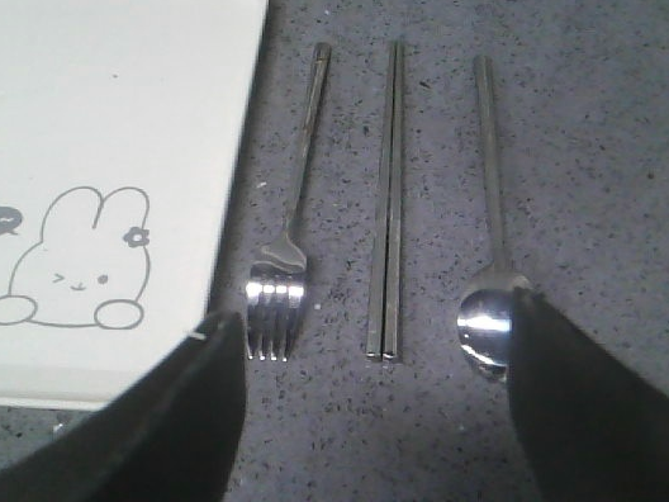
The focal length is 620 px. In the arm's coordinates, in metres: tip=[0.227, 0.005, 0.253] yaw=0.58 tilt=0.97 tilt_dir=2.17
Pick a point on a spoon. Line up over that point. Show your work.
Spoon: pixel (483, 317)
Spot straight below the gripper: (397, 491)
Offset right in the image ≈ 0.039 m
Offset up in the image ≈ 0.067 m
Image right, in the arm's axes = (cos(yaw), sin(yaw)) = (cos(0.58), sin(0.58)) = (0.836, 0.548)
Image up, in the arm's axes = (-sin(yaw), cos(yaw)) = (-0.548, 0.836)
Move = offset right × image right + offset up × image up = 0.039 × (0.836, 0.548) + 0.067 × (-0.548, 0.836) = (-0.004, 0.077) m
New position = tip + move = (0.227, 0.005) + (-0.004, 0.077) = (0.223, 0.082) m
Distance to move = √((-0.004)² + 0.077²) = 0.077 m
Lined up before the move (within 0.02 m)? 0.077 ≥ 0.02, so no
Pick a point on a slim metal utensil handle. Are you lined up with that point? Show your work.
Slim metal utensil handle: pixel (319, 61)
Spot straight below the gripper: (397, 491)
Offset right in the image ≈ -0.035 m
Offset up in the image ≈ 0.222 m
Image right, in the arm's axes = (cos(yaw), sin(yaw)) = (cos(0.58), sin(0.58)) = (0.836, 0.548)
Image up, in the arm's axes = (-sin(yaw), cos(yaw)) = (-0.548, 0.836)
Move = offset right × image right + offset up × image up = -0.035 × (0.836, 0.548) + 0.222 × (-0.548, 0.836) = (-0.151, 0.166) m
New position = tip + move = (0.227, 0.005) + (-0.151, 0.166) = (0.076, 0.171) m
Distance to move = √((-0.151)² + 0.166²) = 0.224 m
Lined up (within 0.02 m)? 0.224 ≥ 0.02, so no
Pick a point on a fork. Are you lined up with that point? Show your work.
Fork: pixel (278, 274)
Spot straight below the gripper: (397, 491)
Offset right in the image ≈ -0.051 m
Offset up in the image ≈ 0.088 m
Image right, in the arm's axes = (cos(yaw), sin(yaw)) = (cos(0.58), sin(0.58)) = (0.836, 0.548)
Image up, in the arm's axes = (-sin(yaw), cos(yaw)) = (-0.548, 0.836)
Move = offset right × image right + offset up × image up = -0.051 × (0.836, 0.548) + 0.088 × (-0.548, 0.836) = (-0.091, 0.046) m
New position = tip + move = (0.227, 0.005) + (-0.091, 0.046) = (0.136, 0.051) m
Distance to move = √((-0.091)² + 0.046²) = 0.102 m
Lined up (within 0.02 m)? 0.102 ≥ 0.02, so no
